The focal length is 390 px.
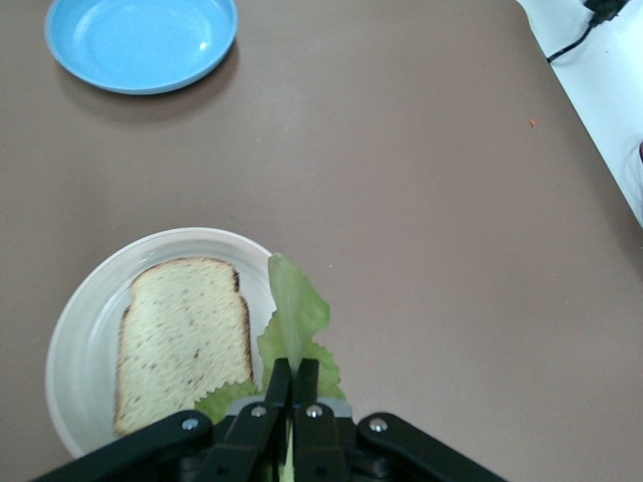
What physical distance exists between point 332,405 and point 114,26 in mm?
501

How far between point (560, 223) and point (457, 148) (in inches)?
5.13

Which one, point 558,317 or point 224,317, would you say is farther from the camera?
point 558,317

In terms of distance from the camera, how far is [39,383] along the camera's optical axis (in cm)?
30.2

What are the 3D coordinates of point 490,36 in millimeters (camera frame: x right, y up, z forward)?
(213, 263, 491)

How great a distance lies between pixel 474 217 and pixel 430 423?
0.654 feet

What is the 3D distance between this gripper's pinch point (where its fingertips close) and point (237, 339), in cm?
16.3

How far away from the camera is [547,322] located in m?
0.355

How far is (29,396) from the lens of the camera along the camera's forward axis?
0.298 metres

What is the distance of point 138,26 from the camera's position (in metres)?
0.446

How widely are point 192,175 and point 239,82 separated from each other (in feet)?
0.412

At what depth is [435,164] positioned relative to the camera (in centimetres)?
41.0

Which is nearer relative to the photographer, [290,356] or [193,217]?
[290,356]

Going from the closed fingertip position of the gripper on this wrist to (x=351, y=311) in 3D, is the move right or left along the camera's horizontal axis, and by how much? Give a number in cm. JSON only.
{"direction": "right", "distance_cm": 3.5}

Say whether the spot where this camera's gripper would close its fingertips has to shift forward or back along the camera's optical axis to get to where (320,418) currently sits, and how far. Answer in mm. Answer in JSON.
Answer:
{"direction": "back", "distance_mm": 50}

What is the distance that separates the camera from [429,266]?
36.6 centimetres

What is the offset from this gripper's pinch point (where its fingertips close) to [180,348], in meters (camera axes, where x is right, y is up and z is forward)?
(-0.103, -0.025, 0.144)

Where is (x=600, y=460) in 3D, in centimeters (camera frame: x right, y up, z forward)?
(22.6, -17.8, 31.5)

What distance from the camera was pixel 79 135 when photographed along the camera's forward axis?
0.388 meters

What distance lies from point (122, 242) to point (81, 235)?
37mm

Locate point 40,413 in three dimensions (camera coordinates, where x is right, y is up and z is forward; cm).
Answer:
(-21.6, -13.0, 29.4)

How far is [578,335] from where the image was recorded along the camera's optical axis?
353mm

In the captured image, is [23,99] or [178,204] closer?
[178,204]

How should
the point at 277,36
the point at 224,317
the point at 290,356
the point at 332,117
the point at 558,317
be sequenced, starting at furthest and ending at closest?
the point at 277,36 → the point at 332,117 → the point at 558,317 → the point at 224,317 → the point at 290,356

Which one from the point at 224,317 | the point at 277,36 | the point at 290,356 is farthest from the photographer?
the point at 277,36

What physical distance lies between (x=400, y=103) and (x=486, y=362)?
0.285m

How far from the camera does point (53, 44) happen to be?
405 millimetres
